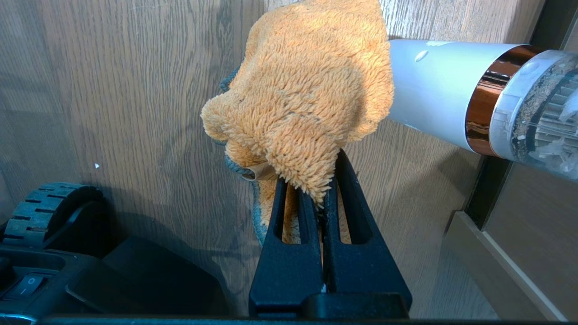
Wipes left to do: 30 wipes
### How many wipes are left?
30 wipes

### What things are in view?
Gripper, cloth, white cylindrical device, black wheeled object, wood-grain surface

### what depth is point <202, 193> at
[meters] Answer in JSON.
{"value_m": 0.452}

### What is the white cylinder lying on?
The white cylinder is lying on a wood-grain surface.

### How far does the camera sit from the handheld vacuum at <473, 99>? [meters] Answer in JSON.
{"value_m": 0.175}

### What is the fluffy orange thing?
A cloth

